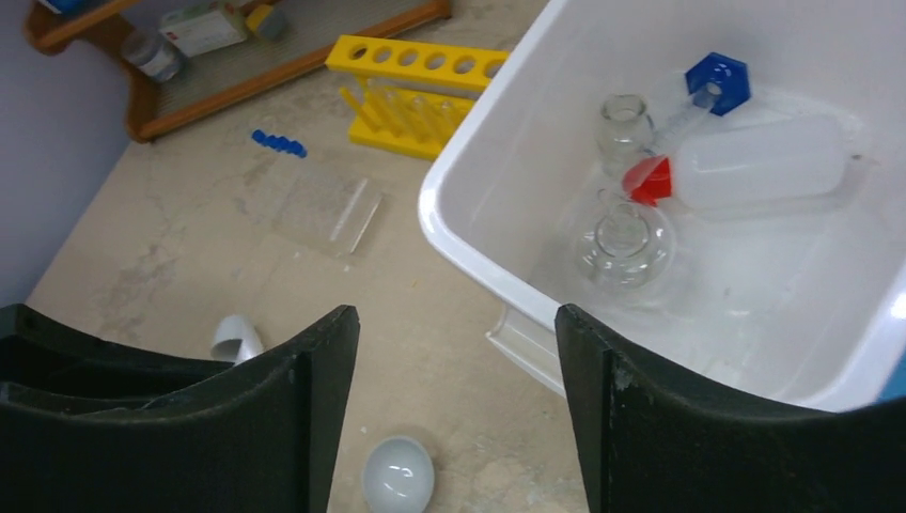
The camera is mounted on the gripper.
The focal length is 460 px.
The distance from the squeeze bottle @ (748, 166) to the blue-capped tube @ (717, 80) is 0.089 metres.
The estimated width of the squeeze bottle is 0.059 metres.
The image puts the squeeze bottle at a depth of 0.345 metres.
